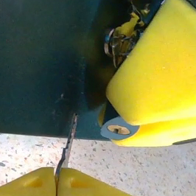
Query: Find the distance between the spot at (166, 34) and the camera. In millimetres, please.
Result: That's 89 millimetres.
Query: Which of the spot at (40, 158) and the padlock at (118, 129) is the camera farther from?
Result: The spot at (40, 158), it's more distant.
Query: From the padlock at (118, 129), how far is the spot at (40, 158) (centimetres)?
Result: approx 12.9 centimetres
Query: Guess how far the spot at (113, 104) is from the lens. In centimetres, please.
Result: 10.1 centimetres from the camera.
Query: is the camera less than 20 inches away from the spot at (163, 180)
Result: yes
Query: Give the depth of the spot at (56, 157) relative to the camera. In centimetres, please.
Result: It's about 23.1 centimetres away.
